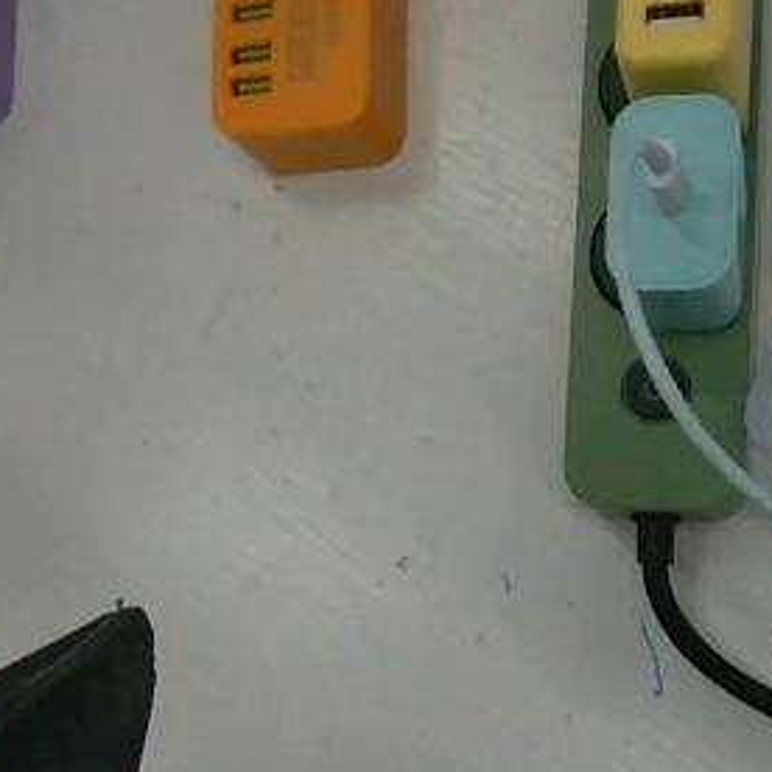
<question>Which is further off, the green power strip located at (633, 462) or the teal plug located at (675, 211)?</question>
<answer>the green power strip</answer>
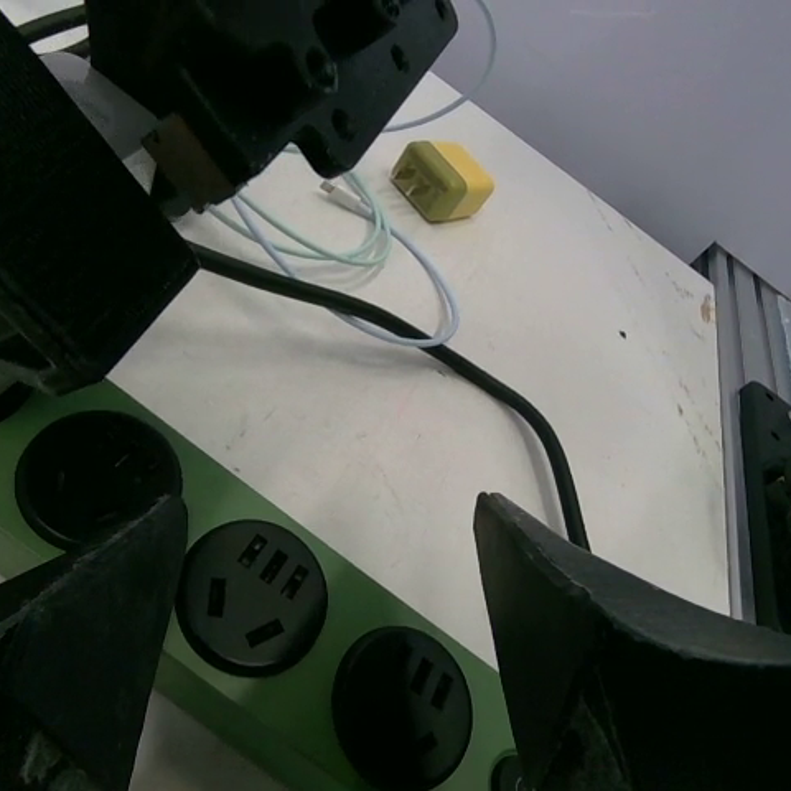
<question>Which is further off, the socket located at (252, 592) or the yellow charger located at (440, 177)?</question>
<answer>the yellow charger</answer>
